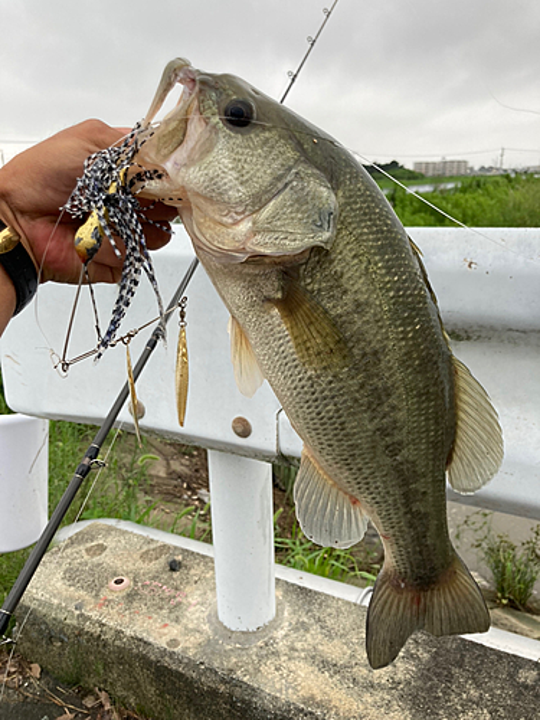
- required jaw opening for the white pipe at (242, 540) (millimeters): 112
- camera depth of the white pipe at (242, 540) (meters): 1.62
